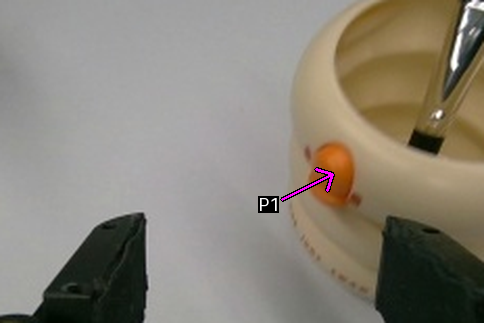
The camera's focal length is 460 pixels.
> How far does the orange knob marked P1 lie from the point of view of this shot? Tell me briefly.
Somewhere near 13.9 cm.
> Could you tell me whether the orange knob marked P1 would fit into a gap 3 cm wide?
yes
